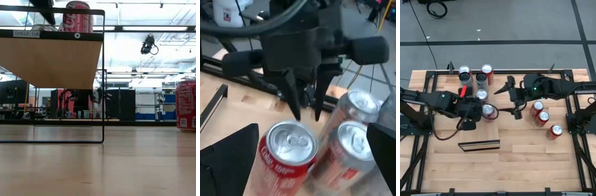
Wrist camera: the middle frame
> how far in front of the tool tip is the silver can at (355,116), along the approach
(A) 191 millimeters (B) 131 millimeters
B
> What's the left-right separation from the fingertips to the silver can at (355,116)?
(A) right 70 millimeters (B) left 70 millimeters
A
